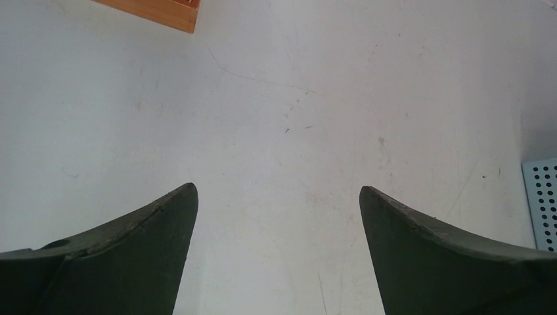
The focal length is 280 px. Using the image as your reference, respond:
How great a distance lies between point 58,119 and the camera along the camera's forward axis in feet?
0.888

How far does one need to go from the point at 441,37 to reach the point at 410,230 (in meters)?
0.538

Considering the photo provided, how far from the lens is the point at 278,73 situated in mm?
368

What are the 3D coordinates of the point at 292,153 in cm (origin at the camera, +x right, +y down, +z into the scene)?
(1.6, -0.6, 36.3)

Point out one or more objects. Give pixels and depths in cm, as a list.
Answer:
- basket (542,197): 52.5 cm

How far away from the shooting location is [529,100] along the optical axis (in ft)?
1.941

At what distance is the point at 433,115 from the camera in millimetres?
472

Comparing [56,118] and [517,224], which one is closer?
[56,118]

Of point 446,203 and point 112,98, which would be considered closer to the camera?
point 112,98

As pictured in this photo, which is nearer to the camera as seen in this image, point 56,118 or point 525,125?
point 56,118

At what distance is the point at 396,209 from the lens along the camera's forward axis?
105mm

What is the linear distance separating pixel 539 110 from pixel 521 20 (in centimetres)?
20.3

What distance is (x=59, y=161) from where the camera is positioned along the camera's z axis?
0.877ft

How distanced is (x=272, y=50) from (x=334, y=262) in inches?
11.39

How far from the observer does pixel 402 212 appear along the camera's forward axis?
0.333 ft

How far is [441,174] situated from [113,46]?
49.6 centimetres

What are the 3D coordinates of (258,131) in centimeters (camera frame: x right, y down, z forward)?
(-2.7, -3.3, 34.9)

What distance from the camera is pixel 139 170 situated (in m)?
0.293
